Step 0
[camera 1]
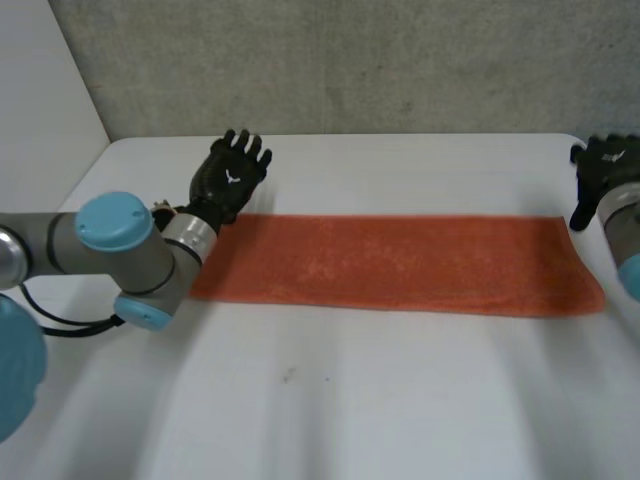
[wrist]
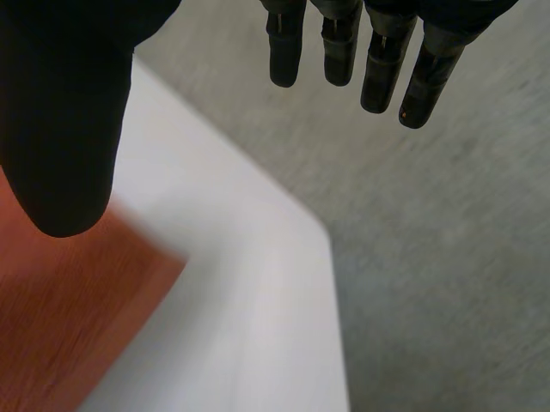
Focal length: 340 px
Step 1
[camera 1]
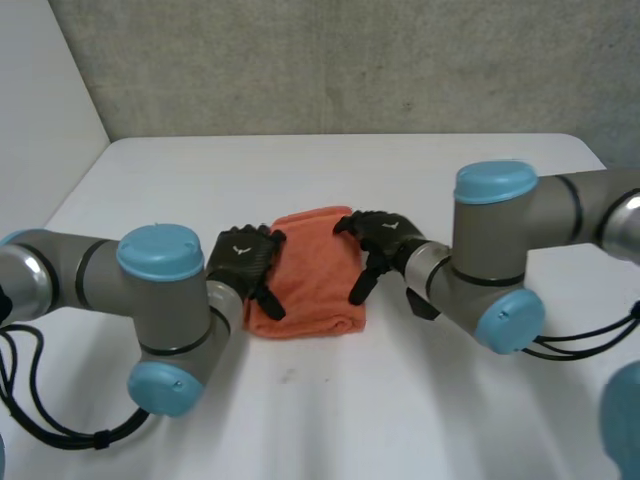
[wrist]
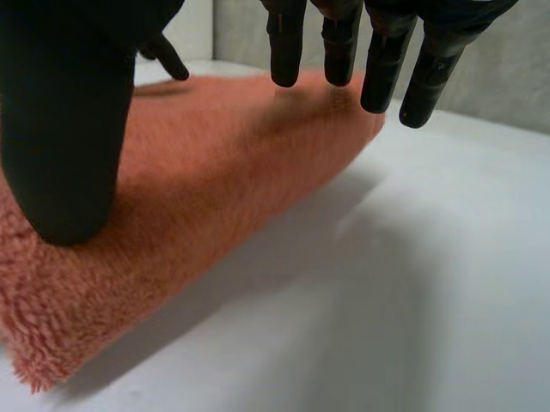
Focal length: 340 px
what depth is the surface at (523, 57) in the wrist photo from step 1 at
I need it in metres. about 0.475 metres
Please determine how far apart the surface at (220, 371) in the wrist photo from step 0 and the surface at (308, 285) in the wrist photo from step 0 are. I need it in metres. about 0.199 metres
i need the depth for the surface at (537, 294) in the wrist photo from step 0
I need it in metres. about 0.660 metres
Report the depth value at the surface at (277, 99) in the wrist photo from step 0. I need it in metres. about 0.559 metres
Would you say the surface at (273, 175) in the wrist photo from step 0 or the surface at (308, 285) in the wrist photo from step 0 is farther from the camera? the surface at (273, 175) in the wrist photo from step 0
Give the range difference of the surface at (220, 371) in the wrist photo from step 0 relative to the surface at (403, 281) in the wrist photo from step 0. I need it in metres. about -0.446 metres
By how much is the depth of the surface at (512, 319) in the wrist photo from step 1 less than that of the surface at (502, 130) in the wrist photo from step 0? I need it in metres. 0.314 metres
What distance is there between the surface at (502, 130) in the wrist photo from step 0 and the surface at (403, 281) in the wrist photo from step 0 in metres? about 0.326 metres
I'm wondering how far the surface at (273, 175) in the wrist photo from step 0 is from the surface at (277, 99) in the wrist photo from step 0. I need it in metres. about 0.132 metres
